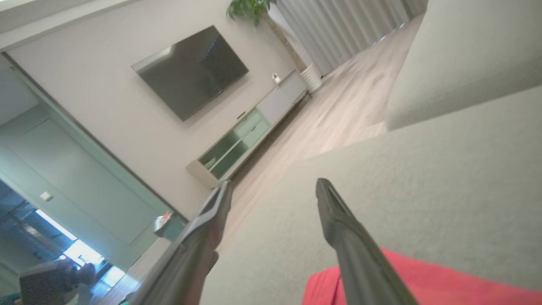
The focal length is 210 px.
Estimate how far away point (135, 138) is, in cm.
203.2
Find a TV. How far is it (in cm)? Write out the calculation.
Location: (192, 70)
Edges: (172, 45), (212, 98)
Apparent size = √((212 - 172)² + (98 - 45)²) = 66 px
True size ≈ 71.8 cm
Depth = focal length × true size / apparent size = 210 × 71.8 / 66 = 228.5 cm
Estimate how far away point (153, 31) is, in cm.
225.6
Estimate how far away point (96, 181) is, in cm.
233.7
